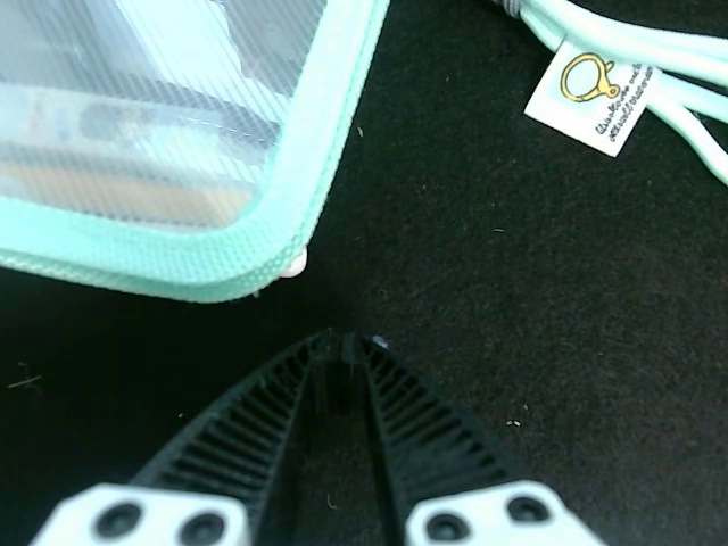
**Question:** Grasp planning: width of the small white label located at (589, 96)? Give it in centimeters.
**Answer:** 3.0 centimeters

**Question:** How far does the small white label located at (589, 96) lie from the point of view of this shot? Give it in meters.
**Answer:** 0.156 meters

